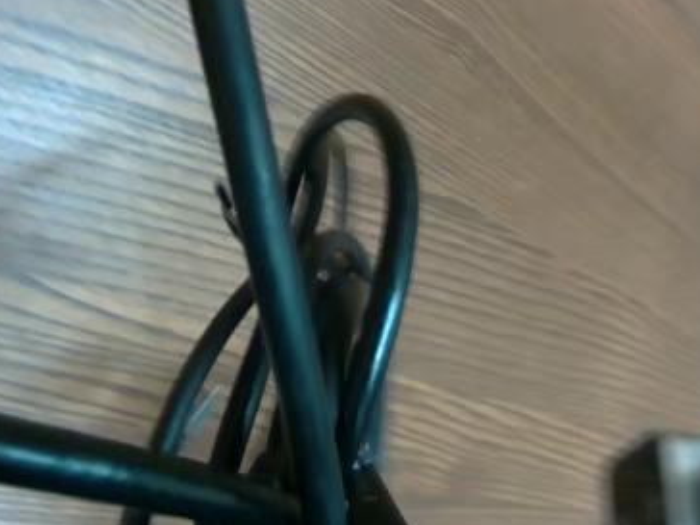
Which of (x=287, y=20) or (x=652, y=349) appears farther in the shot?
(x=652, y=349)

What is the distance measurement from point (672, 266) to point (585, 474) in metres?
0.218

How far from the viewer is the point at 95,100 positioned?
268 mm

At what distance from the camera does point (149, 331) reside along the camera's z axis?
293 millimetres

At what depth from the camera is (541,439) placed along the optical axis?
503 millimetres

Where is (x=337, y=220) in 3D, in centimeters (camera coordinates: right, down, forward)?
(-0.7, -2.4, 35.2)

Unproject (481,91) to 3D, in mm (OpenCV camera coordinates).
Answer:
(87, -114, 419)

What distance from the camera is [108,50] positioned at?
269 mm

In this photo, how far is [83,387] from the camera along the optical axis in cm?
27.7

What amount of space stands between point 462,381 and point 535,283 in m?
0.099

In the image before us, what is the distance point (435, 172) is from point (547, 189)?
0.119 m

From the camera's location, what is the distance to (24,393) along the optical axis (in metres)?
0.262

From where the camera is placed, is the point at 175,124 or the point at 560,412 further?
the point at 560,412

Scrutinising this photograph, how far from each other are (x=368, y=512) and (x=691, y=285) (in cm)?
66.1

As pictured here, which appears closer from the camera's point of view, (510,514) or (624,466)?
(624,466)

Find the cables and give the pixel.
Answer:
(287, 285)

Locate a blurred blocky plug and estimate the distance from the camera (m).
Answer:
(697,508), 0.163 m

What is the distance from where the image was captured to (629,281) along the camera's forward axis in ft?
1.846

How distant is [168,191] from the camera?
29.3 cm
